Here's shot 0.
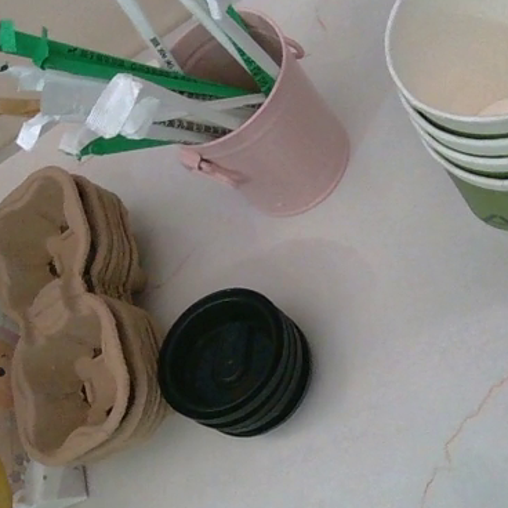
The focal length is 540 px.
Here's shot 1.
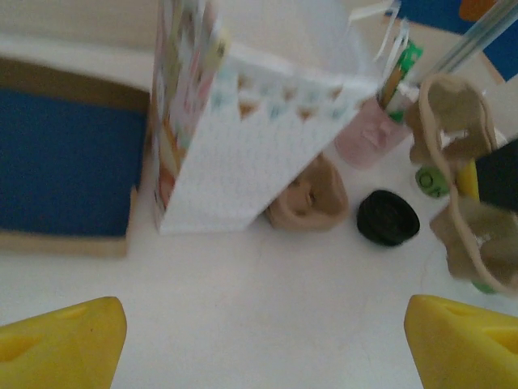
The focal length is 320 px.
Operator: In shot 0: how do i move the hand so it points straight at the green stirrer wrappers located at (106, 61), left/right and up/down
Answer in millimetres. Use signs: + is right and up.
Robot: [-96, 51]
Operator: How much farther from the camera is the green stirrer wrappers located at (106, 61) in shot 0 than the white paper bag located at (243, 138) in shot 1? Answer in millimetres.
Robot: 56
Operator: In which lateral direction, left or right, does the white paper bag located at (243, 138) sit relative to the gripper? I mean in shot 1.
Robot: left
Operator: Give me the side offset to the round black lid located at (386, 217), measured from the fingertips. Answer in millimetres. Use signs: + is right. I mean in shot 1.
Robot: 192
